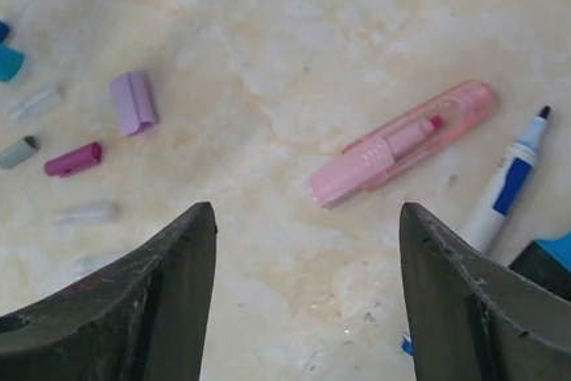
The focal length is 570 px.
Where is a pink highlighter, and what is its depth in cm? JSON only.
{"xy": [379, 157], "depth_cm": 30.1}
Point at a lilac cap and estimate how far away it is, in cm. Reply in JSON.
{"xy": [131, 94], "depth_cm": 36.9}
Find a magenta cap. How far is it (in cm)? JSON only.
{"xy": [79, 160], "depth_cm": 37.2}
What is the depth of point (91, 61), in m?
0.40
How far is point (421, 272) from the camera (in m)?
0.12
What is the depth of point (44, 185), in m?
0.39
